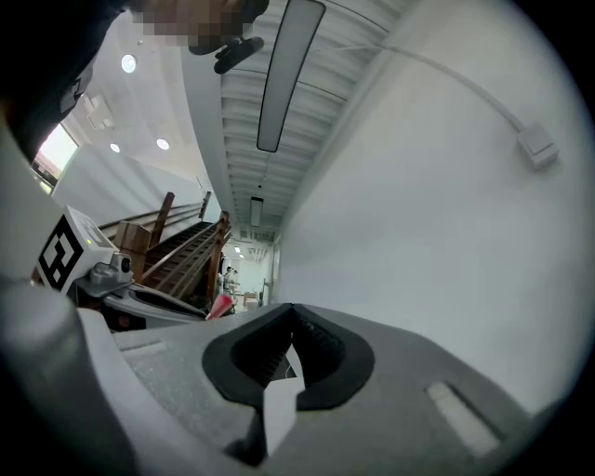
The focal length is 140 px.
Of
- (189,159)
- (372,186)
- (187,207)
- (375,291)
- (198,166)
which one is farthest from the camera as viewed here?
(187,207)

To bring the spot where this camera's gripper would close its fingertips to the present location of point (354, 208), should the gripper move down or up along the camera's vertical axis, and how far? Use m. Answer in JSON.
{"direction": "up", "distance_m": 0.204}

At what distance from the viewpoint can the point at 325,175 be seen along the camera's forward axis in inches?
47.01

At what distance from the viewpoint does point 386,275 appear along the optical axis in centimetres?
48.1

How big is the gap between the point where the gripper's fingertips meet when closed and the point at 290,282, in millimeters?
1817

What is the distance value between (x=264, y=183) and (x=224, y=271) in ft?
8.610

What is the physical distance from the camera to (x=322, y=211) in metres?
1.186

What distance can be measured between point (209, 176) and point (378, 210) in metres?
2.025

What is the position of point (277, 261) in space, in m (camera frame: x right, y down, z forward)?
(-0.345, 0.578, 2.984)

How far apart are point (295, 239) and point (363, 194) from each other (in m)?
1.287

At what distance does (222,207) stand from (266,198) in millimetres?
882

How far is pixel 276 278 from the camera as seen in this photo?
9.344 ft

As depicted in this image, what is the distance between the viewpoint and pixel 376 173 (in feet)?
1.925

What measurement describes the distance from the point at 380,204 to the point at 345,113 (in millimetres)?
953

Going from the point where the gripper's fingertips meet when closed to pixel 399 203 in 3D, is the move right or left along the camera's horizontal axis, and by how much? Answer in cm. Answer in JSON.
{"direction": "right", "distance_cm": 42.1}

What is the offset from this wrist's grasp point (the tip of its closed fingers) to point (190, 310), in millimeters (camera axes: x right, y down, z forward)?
(-131, 47, 41)

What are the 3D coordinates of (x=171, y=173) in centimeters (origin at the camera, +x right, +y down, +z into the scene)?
(-266.5, -135.4, 232.1)

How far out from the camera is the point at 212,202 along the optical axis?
13.219 ft

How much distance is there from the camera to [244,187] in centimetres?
226.0

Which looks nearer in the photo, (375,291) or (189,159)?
(375,291)

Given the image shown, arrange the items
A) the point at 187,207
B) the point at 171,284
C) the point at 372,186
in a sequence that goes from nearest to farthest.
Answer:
the point at 372,186, the point at 171,284, the point at 187,207

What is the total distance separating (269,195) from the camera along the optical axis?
2.464m

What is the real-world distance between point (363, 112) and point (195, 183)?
4325 mm

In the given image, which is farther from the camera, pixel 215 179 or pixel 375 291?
pixel 215 179

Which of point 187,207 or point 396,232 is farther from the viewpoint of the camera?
point 187,207

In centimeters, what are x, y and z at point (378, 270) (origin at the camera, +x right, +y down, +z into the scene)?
(35.9, 14.7, 52.3)

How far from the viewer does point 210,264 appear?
2343mm
